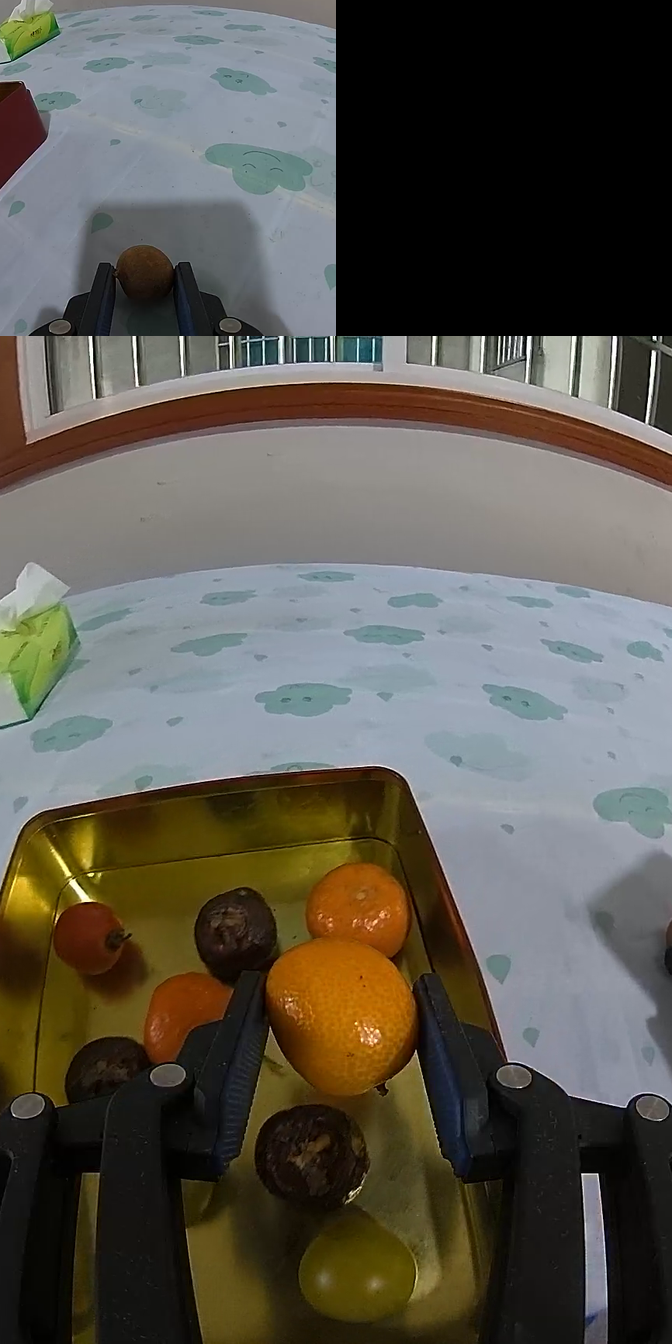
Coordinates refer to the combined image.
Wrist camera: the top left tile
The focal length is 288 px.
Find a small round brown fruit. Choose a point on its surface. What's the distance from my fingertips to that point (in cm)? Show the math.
Where the fingertips would meet: pixel (147, 278), depth: about 12.9 cm
Small round brown fruit: pixel (145, 271), depth: about 11.2 cm
Forward = object depth - fingertip depth = 11.2 - 12.9 = -1.7 cm
Right of the fingertips: about -0.1 cm
Down from the fingertips: about -0.8 cm
Distance = sqrt(forward^2 + right^2 + down^2) = sqrt((-1.7)^2 + (-0.1)^2 + (-0.8)^2) = 1.9 cm
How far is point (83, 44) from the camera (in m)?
0.402
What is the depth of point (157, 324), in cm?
11.5
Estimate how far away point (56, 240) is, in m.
0.153
